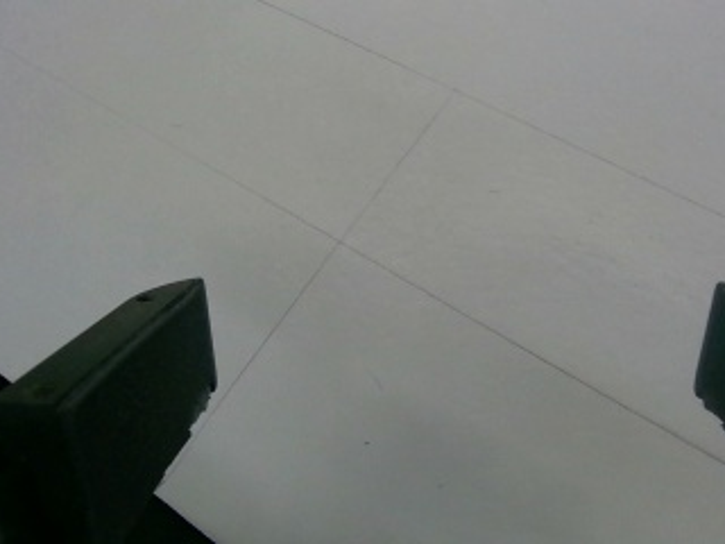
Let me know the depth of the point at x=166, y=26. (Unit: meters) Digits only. 0.26
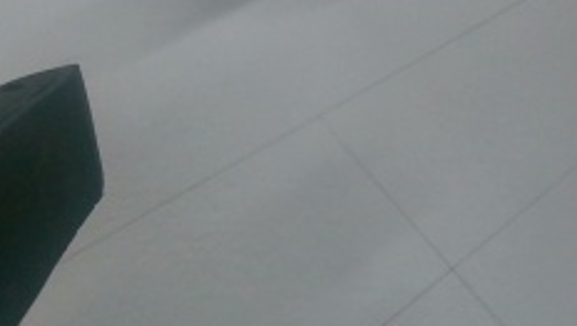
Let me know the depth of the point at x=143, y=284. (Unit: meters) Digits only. 0.22
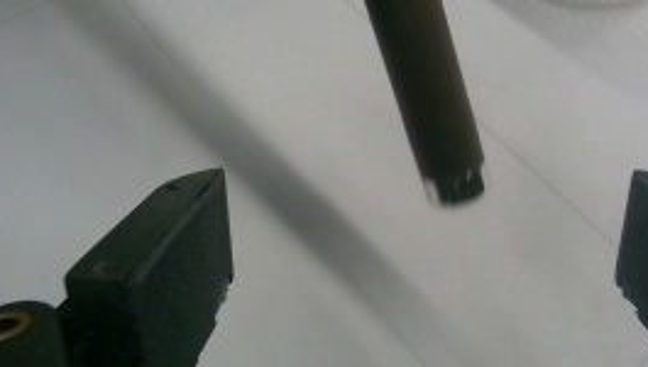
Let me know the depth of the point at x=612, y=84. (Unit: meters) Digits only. 0.25
